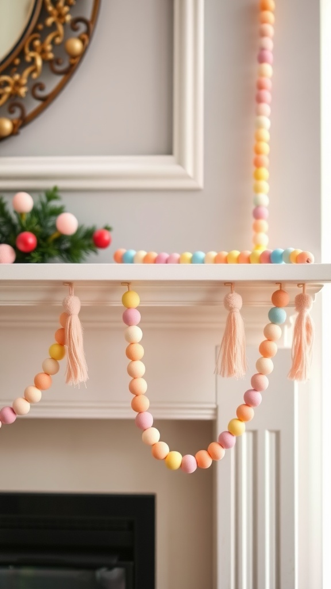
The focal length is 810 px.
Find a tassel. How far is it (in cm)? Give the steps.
Location: (74, 340)
Edge pixels: (70, 283), (76, 384)
Apparent span = sqrt((76 - 70)^2 + (384 - 283)^2) = 101 px
Real span: about 13.3 cm
Depth = focal length * real span / apparent span = 810 * 13.3 / 101 = 106.7 cm
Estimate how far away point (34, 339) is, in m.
1.172
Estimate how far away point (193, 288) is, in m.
1.095
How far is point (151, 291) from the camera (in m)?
1.094
